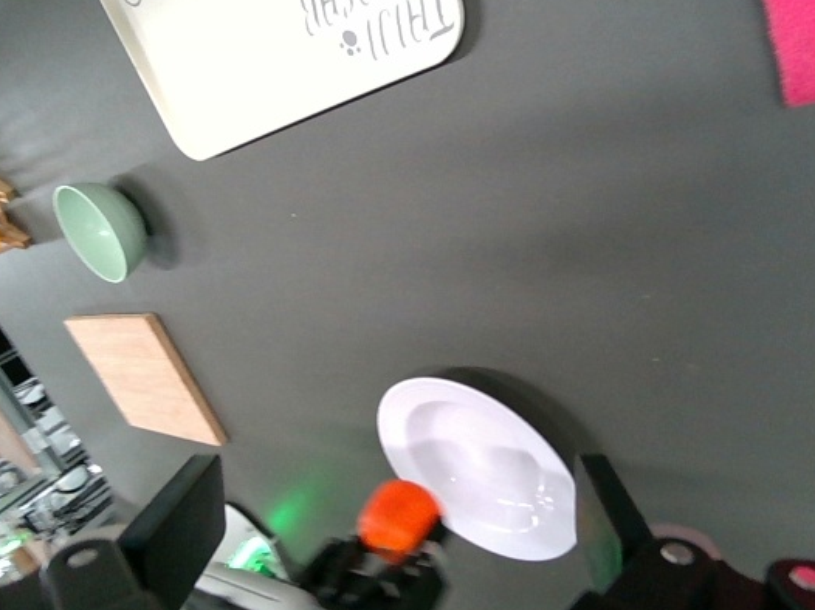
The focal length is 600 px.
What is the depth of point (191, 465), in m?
0.14
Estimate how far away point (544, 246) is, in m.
0.44
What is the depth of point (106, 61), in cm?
64.5
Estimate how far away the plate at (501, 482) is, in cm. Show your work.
True size ≈ 21.5 cm
Edge pixels: (399, 383), (564, 552)
Apparent size = √((564 − 399)² + (552 − 383)²) = 236 px
Distance = focal length × true size ÷ apparent size = 600 × 21.5 ÷ 236 = 54.7 cm
